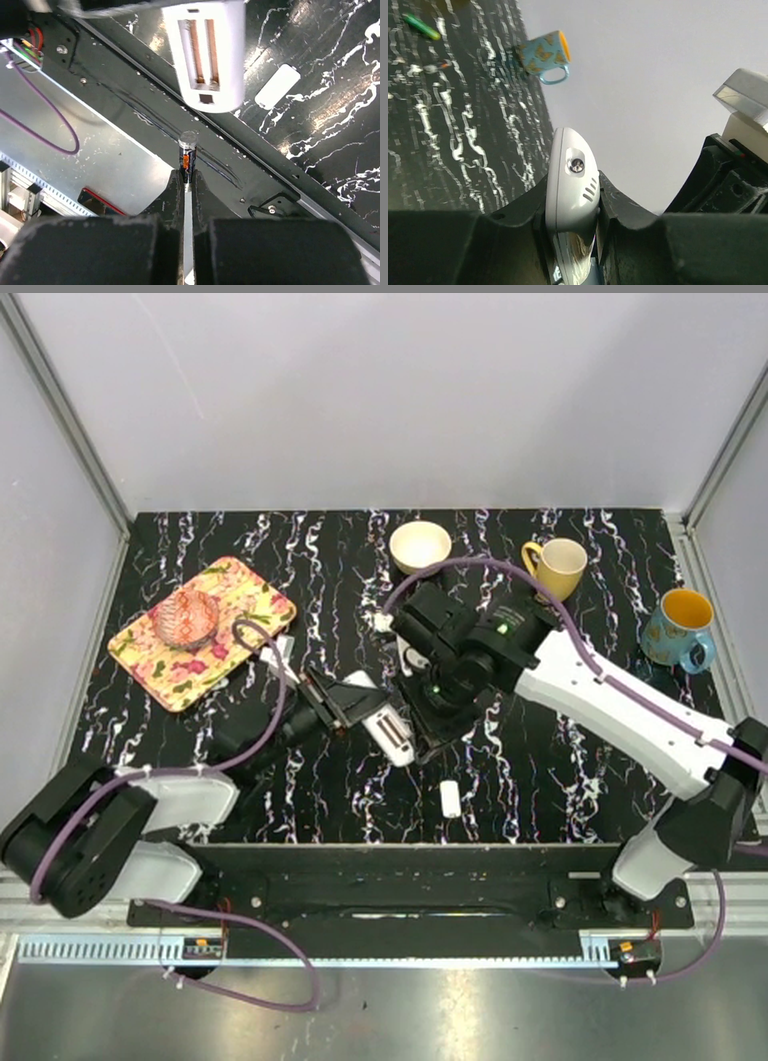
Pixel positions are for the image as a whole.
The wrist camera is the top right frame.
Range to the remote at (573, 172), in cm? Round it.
About 8cm
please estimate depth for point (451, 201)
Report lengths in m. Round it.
About 0.28m
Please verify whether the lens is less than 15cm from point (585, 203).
Yes
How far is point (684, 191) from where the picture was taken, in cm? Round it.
About 20cm
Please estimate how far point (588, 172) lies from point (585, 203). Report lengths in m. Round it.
About 0.01m
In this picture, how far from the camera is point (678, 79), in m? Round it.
About 0.71m
